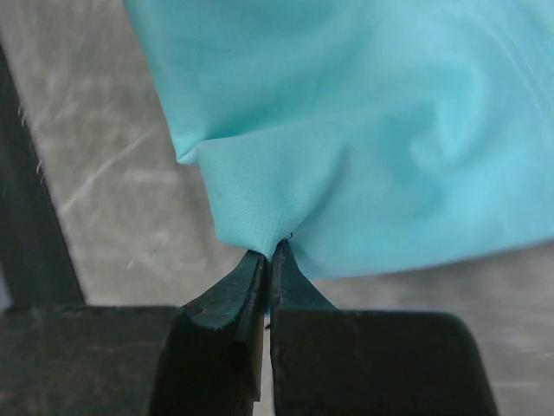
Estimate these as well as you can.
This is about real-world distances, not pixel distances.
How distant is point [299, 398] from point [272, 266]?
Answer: 84 mm.
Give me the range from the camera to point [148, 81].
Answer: 285 mm.
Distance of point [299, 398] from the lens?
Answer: 29 mm.
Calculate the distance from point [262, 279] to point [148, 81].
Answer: 246 mm.
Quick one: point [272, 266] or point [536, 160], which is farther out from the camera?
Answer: Point [536, 160].
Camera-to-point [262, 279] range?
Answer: 104 mm.
